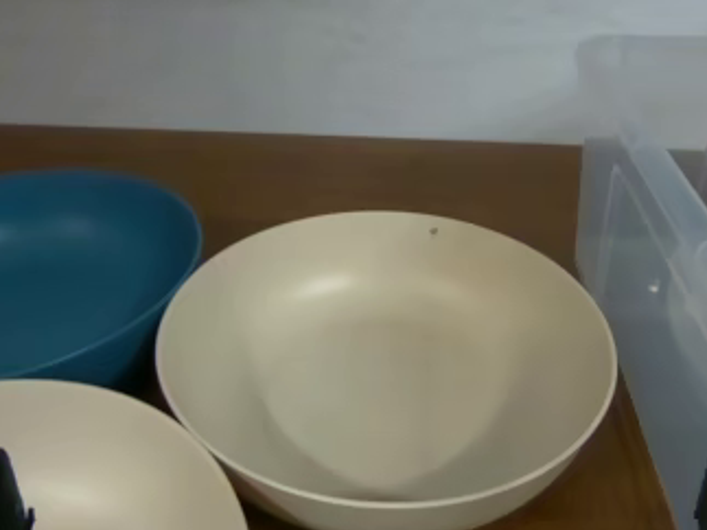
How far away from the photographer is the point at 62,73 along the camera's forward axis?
618 mm

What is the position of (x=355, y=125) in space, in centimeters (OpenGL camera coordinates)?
(0.2, 12.2, -61.9)

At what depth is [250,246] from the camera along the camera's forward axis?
1.218 ft

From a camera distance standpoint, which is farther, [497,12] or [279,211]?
[497,12]

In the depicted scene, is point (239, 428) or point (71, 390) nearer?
point (71, 390)

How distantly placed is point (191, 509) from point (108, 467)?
0.157 feet

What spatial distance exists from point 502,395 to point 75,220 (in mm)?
287

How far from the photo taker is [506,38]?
1.857 ft

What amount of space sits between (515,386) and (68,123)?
48.8cm

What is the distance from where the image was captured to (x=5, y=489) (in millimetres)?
94

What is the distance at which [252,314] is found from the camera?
0.37 meters

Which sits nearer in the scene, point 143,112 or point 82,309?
point 82,309

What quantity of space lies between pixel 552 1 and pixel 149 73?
0.34 metres

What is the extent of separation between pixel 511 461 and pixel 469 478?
0.063 feet

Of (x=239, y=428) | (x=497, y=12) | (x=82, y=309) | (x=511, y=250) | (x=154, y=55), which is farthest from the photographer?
(x=154, y=55)

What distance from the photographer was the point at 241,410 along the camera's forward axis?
325mm

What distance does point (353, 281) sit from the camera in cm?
40.6

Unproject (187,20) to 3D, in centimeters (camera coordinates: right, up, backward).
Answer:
(-13.7, 20.2, -58.3)

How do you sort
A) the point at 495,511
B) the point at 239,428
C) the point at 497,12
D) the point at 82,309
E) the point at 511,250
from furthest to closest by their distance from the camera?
1. the point at 497,12
2. the point at 82,309
3. the point at 511,250
4. the point at 239,428
5. the point at 495,511

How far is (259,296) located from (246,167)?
8.76 inches

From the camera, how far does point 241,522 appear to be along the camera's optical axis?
0.22 m

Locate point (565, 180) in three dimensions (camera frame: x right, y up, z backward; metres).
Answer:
(0.167, 0.066, -0.552)

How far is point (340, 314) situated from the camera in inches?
15.64
